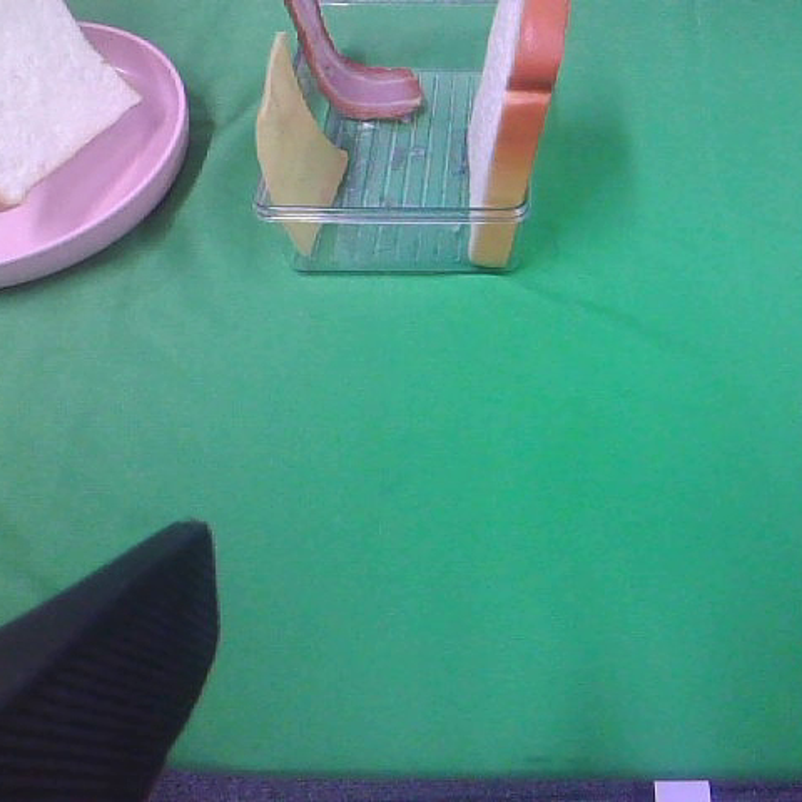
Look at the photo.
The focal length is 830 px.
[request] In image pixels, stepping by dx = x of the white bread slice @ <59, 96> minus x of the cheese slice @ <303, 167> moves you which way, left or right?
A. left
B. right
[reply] A
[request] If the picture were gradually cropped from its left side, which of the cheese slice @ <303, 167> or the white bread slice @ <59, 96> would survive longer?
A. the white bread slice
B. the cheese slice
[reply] B
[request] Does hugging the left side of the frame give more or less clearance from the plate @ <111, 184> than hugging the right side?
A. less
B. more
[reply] A
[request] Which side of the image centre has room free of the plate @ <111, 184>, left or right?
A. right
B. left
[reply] A
